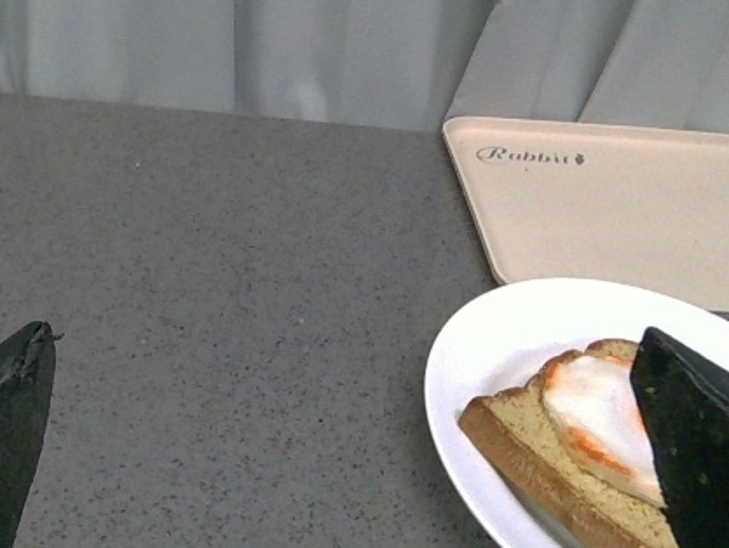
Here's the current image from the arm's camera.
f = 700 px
how far ahead of the gripper tips is the plate at pixel [483, 369] along its axis
Answer in a sentence.
Answer: That'd be 21.3 cm.
left/right distance from the fingertips to the plate at pixel [483, 369]
Tell me briefly.
Answer: 10.6 cm to the right, more or less.
wrist camera: gripper needs up or down to point at the plate at pixel [483, 369]? Answer in a sentence.
Answer: It has to go down to point at the plate at pixel [483, 369].
